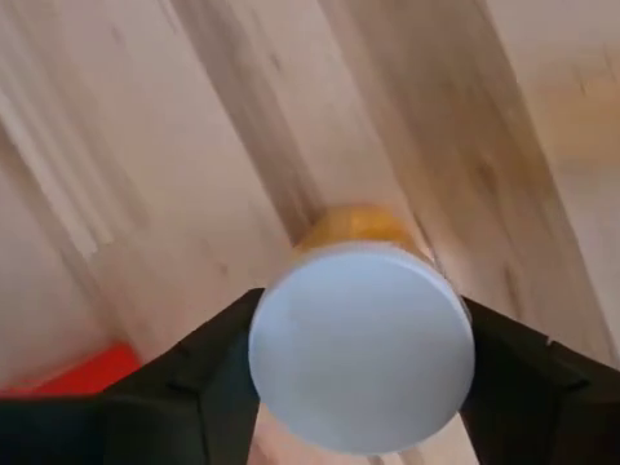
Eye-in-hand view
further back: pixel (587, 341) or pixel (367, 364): pixel (587, 341)
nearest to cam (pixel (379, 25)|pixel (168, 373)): pixel (168, 373)
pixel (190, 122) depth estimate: 15.1 centimeters
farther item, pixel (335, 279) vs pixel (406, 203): pixel (406, 203)
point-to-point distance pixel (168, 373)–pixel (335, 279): 3.2 centimeters
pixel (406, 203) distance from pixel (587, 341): 7.7 centimeters
